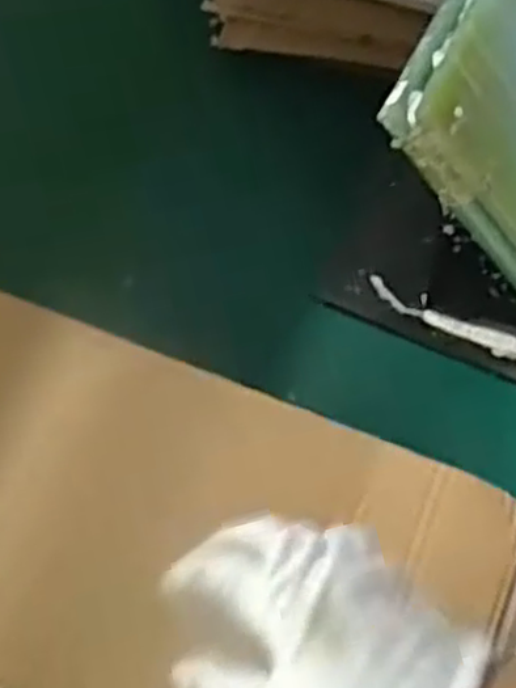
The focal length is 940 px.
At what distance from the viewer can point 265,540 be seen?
0.386 m

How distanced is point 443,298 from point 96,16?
1.401 ft

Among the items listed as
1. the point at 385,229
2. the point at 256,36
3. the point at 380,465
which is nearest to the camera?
the point at 380,465

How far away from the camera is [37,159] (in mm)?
812

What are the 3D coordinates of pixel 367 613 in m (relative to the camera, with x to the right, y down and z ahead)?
(0.043, 0.105, 0.364)

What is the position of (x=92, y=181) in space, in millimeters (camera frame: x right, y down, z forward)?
(-142, -141, 825)

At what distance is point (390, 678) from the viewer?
1.144 feet

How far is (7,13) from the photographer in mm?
821

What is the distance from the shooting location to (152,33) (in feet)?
2.797

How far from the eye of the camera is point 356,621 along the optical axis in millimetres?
358

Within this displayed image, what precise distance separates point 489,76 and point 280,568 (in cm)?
29.7

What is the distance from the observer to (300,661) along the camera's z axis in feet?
1.159

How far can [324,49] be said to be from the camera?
2.379 ft

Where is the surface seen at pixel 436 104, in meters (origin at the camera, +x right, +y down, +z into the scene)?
(0.094, -0.125, 0.480)

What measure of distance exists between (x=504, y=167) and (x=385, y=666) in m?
0.292

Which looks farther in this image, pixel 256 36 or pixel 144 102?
pixel 144 102

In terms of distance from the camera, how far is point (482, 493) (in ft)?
1.574

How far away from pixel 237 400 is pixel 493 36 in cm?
24.6

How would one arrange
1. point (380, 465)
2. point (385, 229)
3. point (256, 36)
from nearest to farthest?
1. point (380, 465)
2. point (385, 229)
3. point (256, 36)

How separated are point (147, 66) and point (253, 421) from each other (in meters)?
0.462

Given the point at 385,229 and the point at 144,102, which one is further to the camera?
the point at 144,102

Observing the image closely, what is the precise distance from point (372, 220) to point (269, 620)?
0.357 m
